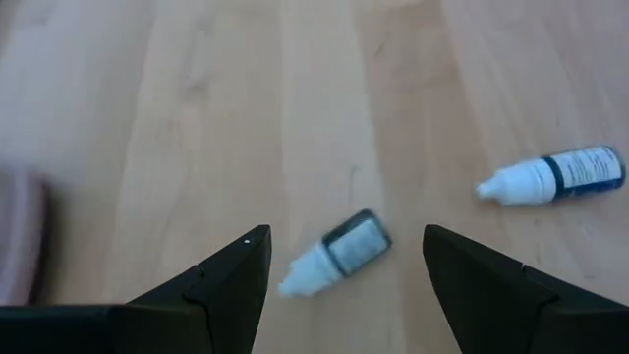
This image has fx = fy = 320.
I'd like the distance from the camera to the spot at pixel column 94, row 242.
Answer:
Somewhere near 16.3 cm.
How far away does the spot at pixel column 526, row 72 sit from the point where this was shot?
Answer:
The depth is 15.0 cm.
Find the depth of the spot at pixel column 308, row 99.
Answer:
It's 16.8 cm away.
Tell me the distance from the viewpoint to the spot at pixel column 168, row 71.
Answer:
Roughly 19.6 cm.
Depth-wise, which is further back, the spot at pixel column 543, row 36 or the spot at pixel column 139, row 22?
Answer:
The spot at pixel column 139, row 22 is further.
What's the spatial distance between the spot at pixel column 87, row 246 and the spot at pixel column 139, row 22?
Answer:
That's roughly 15.4 cm.
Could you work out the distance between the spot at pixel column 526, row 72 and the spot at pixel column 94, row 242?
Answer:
Roughly 23.1 cm in a straight line.
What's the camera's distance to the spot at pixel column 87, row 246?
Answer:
Maybe 16.3 cm.
